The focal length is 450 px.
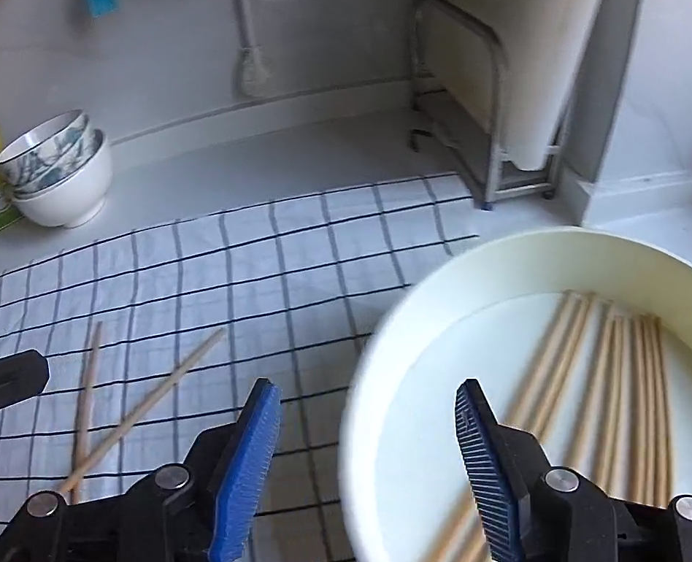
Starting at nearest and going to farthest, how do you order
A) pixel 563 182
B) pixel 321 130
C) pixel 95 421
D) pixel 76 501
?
pixel 76 501, pixel 95 421, pixel 563 182, pixel 321 130

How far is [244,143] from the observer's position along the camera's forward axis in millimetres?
532

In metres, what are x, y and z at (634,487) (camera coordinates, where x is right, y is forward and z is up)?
(0.172, 0.207, -0.123)

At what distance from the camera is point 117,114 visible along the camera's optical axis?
48.4cm

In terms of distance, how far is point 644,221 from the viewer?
1.266ft

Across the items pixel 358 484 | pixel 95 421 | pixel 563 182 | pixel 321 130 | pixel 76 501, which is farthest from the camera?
pixel 321 130

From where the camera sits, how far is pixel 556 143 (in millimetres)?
366

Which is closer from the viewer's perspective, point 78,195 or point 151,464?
point 151,464

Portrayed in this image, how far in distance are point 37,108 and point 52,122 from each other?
0.152 ft

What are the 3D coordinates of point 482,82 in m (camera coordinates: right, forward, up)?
(0.116, 0.348, 0.172)

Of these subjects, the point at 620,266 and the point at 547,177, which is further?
the point at 547,177

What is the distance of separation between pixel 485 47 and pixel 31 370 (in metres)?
0.37

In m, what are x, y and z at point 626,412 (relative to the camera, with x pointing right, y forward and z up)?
(0.181, 0.240, -0.085)

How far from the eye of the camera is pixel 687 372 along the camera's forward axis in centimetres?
25.1

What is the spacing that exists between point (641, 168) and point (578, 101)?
3.83 inches

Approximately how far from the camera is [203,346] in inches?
13.29

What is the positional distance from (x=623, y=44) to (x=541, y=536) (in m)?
0.36

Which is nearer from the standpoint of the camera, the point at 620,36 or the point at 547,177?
the point at 620,36

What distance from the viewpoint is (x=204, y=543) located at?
2.52 inches

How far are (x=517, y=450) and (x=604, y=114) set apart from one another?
0.35 m

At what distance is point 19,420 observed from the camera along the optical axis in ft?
0.99

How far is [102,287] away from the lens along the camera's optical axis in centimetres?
38.9

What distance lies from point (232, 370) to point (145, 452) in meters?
0.09
